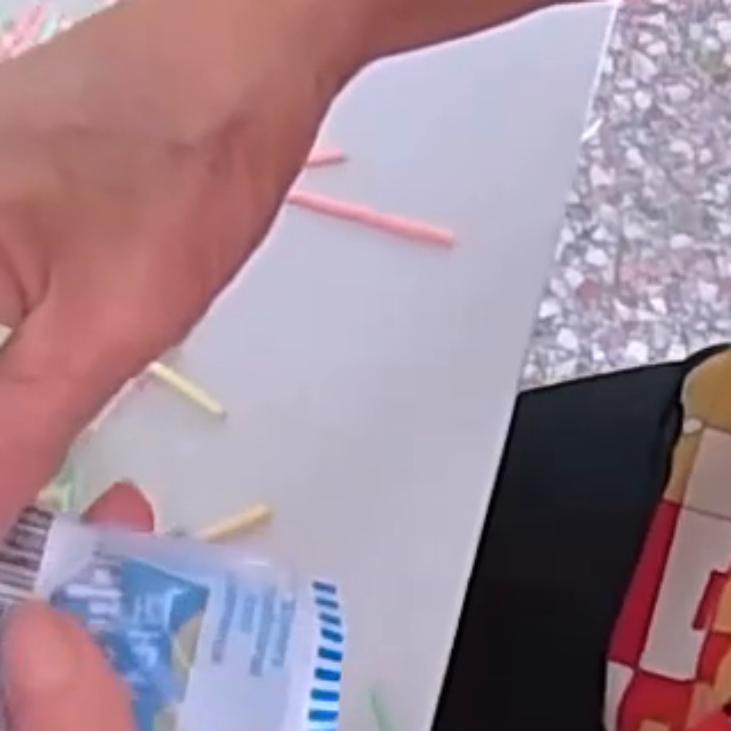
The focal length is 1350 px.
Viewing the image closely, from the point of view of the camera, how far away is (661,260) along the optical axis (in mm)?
1207

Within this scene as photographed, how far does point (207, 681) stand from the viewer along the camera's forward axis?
10.09 inches

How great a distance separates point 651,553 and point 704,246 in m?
0.757

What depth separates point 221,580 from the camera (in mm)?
265

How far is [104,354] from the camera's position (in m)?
0.235

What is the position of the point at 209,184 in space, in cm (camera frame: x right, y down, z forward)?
(-2.7, -3.1, 23.5)

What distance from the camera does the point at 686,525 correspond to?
1.651 ft

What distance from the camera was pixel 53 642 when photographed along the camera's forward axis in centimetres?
24.3

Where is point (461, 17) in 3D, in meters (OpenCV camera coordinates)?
(0.022, -0.078, 0.302)

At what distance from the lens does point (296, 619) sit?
269mm

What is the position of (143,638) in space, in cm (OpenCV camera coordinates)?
(-4.2, 5.2, 26.1)

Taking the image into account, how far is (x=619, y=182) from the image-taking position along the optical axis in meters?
1.228

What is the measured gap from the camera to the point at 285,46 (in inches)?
9.50

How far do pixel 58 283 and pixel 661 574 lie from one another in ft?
1.099
